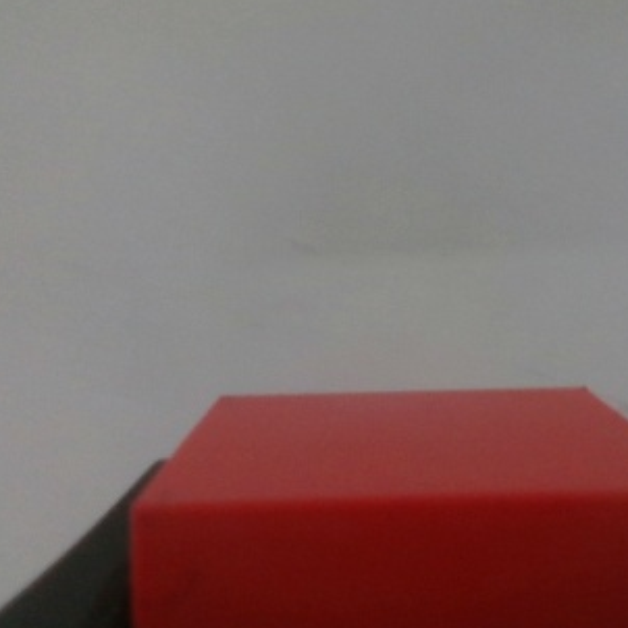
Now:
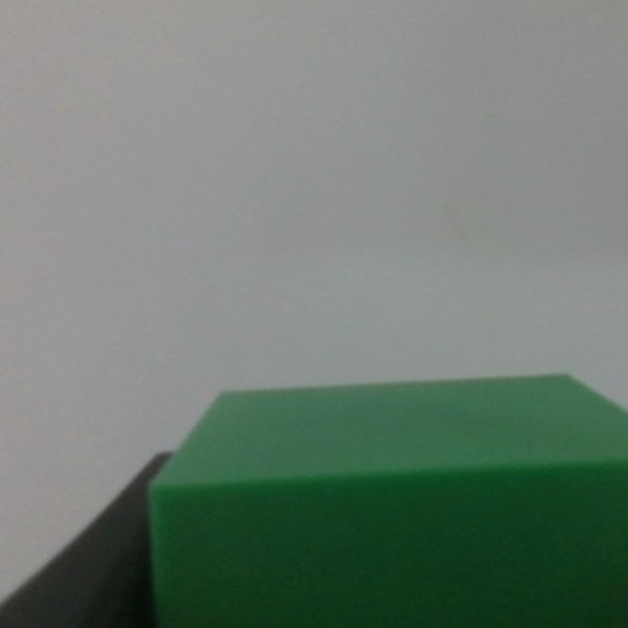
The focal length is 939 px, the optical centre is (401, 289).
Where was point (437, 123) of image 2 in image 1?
out of view
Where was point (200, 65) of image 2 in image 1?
out of view
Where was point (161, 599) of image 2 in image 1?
on the gripper
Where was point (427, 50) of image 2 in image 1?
out of view
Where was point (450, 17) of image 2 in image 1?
out of view
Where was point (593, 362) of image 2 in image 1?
out of view
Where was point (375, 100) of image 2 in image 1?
out of view
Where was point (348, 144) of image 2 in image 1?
out of view
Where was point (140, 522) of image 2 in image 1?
on the gripper
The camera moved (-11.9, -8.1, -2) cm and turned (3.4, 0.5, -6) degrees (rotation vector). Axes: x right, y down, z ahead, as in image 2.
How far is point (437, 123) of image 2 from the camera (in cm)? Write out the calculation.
In image 1: out of view, so can't triangulate
Depth ≈ 22.6 cm
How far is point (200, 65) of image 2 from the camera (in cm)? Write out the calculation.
In image 1: out of view, so can't triangulate
Depth ≈ 22.2 cm
